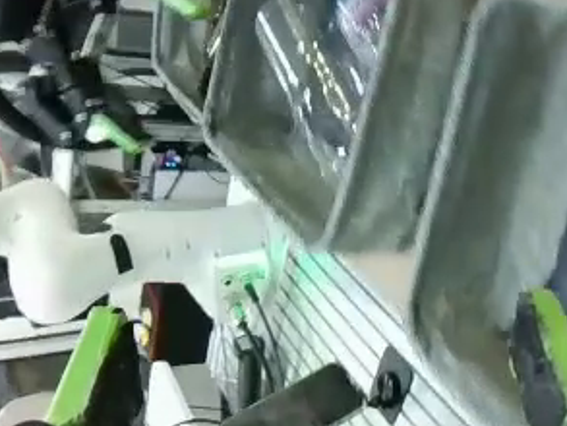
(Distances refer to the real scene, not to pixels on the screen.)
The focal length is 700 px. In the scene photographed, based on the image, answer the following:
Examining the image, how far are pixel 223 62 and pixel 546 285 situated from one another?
0.392 m

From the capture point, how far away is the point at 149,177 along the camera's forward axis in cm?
275.8

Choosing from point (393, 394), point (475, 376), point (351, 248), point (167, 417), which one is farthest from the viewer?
point (167, 417)

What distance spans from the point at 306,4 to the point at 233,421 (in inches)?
18.45

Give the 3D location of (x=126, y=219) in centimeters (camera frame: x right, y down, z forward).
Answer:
(-23.7, 1.3, 104.7)

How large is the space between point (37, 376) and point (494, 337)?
3.813 meters

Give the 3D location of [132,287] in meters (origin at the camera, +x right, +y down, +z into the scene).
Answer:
(-0.236, 0.120, 1.085)

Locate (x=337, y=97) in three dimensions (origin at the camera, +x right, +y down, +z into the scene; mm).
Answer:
(50, -106, 639)

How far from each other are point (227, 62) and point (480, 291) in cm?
35.7

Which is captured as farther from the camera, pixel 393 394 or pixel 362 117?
pixel 393 394

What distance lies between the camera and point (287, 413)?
0.781 metres

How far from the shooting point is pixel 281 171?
63.2 centimetres

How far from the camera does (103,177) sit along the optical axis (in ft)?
9.478

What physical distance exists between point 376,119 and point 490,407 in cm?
18.6

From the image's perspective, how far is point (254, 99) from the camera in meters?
0.701

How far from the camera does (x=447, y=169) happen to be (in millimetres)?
385

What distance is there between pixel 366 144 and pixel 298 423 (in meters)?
0.440

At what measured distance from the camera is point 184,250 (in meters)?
1.056

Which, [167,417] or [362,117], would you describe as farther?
[167,417]

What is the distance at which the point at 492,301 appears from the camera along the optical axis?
0.445 m

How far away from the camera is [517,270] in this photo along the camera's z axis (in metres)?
0.430

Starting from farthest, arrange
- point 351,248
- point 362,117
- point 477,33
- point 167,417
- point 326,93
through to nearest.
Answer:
point 167,417 > point 326,93 > point 351,248 > point 362,117 > point 477,33

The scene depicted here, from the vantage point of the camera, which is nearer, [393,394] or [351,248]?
[351,248]
